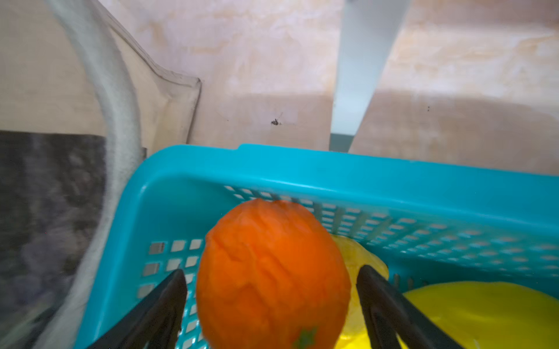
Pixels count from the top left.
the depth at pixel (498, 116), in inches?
6.0 in
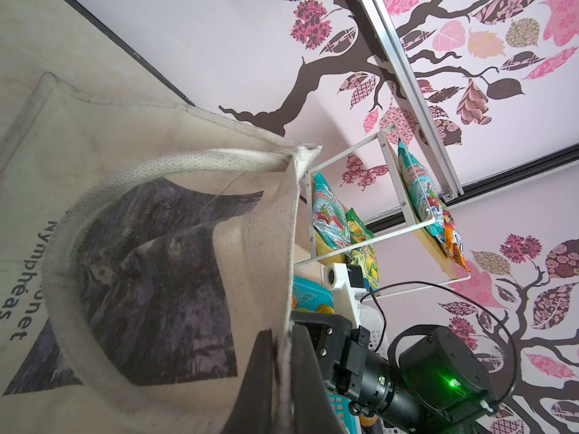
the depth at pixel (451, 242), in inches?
18.2 in
